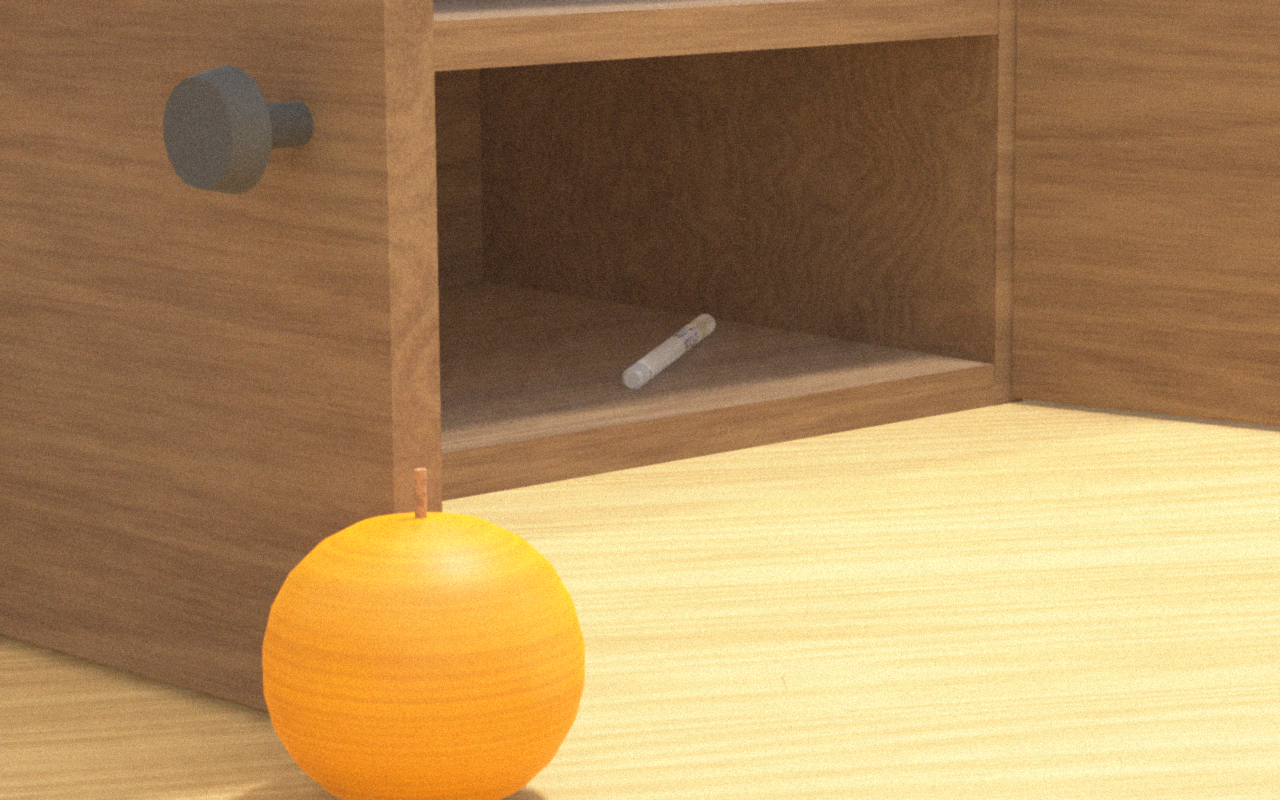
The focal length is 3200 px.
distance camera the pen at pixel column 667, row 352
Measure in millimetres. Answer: 1128 millimeters.
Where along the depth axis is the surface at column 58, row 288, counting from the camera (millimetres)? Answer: 774 millimeters.
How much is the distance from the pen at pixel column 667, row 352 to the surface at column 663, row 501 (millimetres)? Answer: 156 millimeters.
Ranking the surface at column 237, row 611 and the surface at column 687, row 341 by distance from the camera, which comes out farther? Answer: The surface at column 687, row 341.
